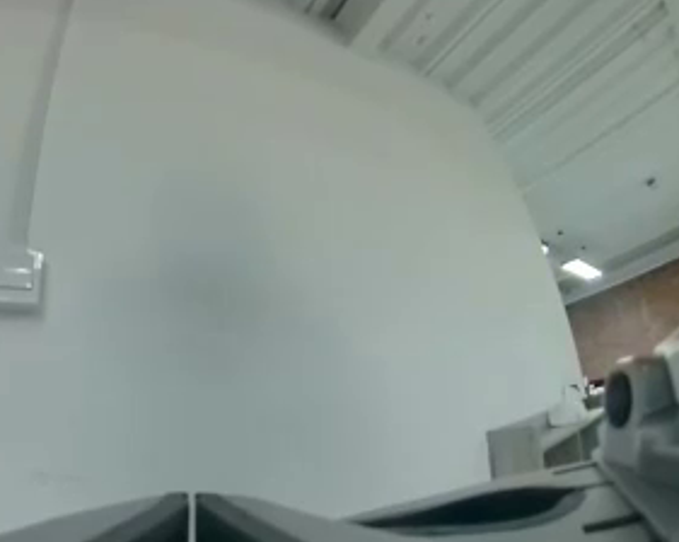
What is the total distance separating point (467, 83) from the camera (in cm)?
207.3

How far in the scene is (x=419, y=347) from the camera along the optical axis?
86.4 cm

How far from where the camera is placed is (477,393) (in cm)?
96.6

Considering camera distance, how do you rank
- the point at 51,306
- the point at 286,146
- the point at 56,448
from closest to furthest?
the point at 56,448 → the point at 51,306 → the point at 286,146

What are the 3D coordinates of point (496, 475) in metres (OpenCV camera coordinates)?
(0.422, 0.484, 0.864)

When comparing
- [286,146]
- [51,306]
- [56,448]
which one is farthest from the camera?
[286,146]

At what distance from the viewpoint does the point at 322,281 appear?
2.436 ft

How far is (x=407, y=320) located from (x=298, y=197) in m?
0.37

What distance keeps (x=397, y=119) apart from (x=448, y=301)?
2.349 feet

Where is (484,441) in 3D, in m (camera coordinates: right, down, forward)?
(0.392, 0.416, 0.913)

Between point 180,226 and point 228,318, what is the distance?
0.18 m

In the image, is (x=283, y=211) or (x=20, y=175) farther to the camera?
(x=283, y=211)

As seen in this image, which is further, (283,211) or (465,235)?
(465,235)

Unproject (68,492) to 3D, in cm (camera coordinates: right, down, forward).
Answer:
(-30.9, 27.2, 30.5)

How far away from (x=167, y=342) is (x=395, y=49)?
1810mm

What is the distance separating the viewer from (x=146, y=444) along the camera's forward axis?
0.40 metres

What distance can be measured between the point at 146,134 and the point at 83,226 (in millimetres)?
251

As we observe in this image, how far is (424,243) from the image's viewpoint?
3.535 ft

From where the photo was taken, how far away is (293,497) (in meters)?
0.51

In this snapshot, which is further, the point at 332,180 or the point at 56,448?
the point at 332,180

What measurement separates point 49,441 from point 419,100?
1.80 m

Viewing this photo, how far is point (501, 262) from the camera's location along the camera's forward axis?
1425mm

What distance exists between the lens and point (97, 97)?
22.90 inches
